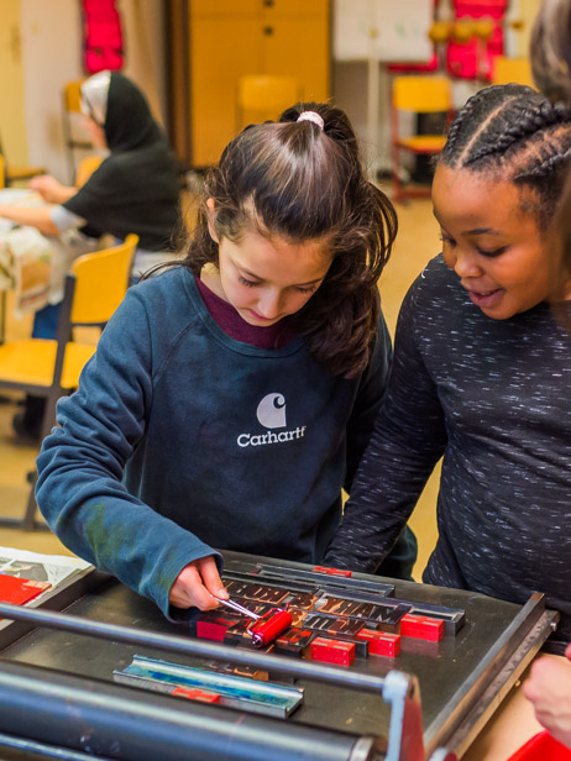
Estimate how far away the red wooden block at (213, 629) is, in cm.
113.7
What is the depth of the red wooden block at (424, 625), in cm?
111.2
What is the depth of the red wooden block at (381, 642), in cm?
108.3
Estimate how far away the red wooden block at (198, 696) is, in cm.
97.6
